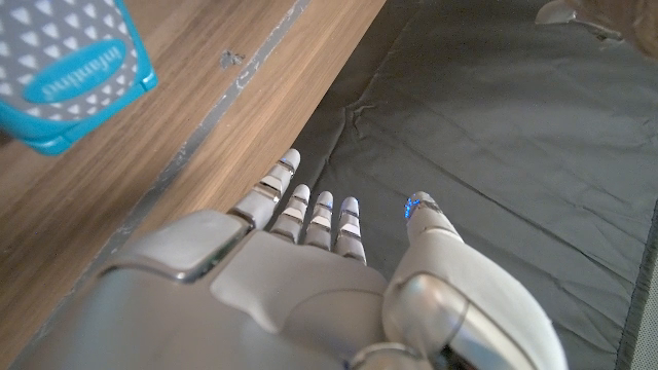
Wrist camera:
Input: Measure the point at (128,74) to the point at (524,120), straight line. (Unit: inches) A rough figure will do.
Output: 29 inches
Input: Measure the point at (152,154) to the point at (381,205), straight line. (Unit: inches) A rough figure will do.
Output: 15 inches
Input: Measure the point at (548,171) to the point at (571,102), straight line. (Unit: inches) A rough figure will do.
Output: 8 inches
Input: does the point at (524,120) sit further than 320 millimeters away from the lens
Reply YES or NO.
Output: YES
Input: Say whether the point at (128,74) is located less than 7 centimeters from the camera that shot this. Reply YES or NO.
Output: NO
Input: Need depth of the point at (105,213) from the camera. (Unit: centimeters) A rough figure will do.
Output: 15 centimeters
